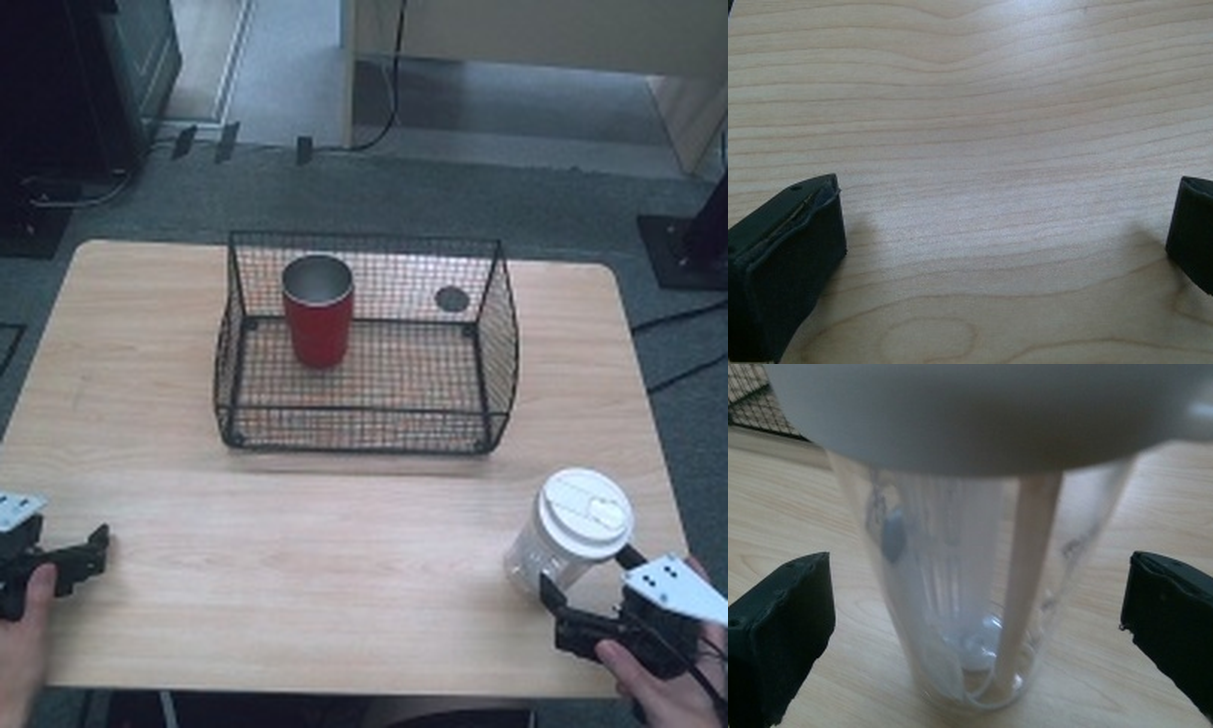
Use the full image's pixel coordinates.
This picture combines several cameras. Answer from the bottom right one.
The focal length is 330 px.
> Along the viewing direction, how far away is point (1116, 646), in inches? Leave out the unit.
7.4
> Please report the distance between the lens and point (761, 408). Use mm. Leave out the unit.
361
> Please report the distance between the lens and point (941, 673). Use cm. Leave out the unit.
16.2
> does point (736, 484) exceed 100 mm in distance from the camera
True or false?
true
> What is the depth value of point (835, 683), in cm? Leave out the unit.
16.9
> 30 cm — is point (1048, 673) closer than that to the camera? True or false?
true
